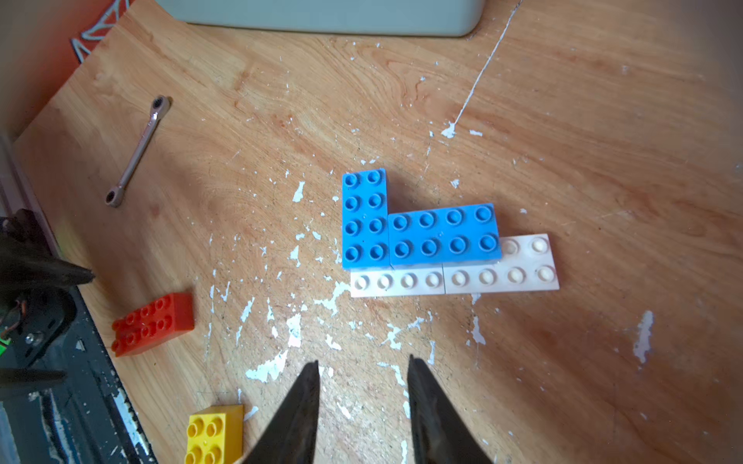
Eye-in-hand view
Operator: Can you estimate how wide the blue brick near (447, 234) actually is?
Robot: 3.1 cm.
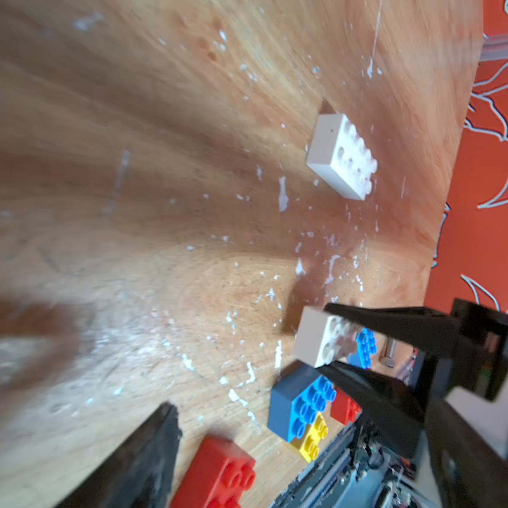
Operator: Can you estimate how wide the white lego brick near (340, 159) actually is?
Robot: 3.5 cm.
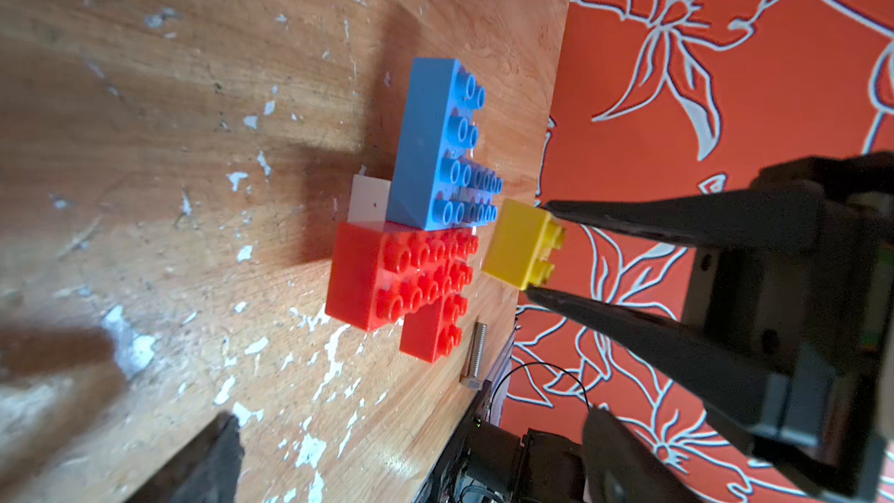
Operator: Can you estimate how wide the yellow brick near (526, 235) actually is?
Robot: 2.5 cm.
